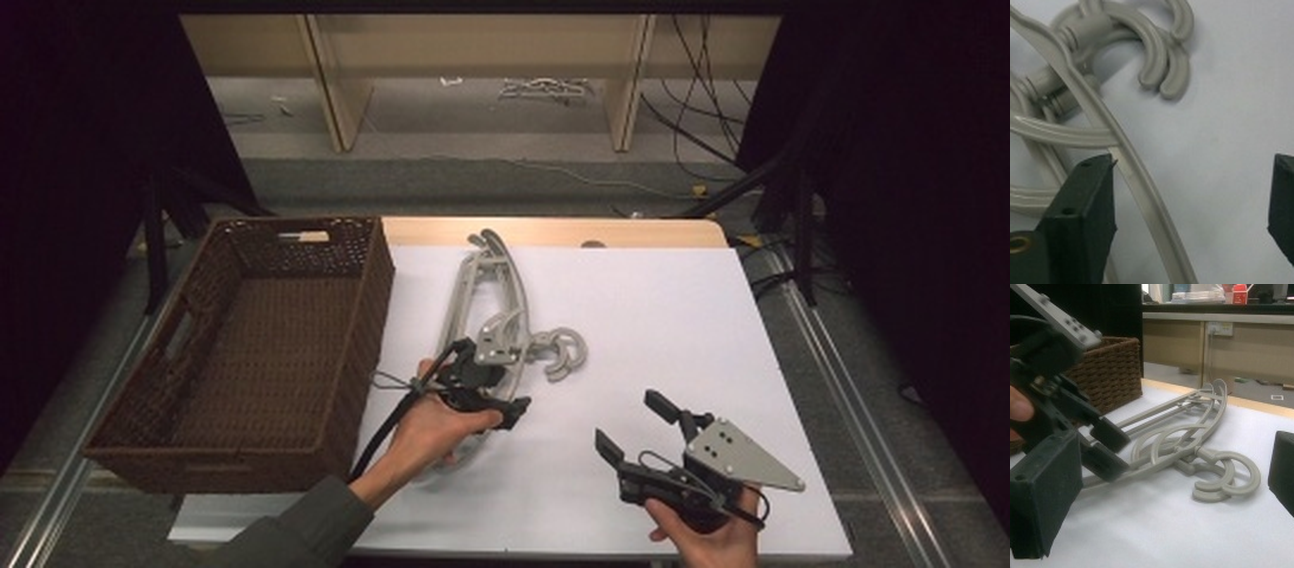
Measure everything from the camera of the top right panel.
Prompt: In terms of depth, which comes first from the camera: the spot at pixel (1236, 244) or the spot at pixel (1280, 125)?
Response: The spot at pixel (1236, 244)

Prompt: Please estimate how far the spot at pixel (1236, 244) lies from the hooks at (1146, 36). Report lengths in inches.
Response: 4.9 inches

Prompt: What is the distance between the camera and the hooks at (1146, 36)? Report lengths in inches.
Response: 8.0 inches

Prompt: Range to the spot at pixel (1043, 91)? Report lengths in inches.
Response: 6.9 inches

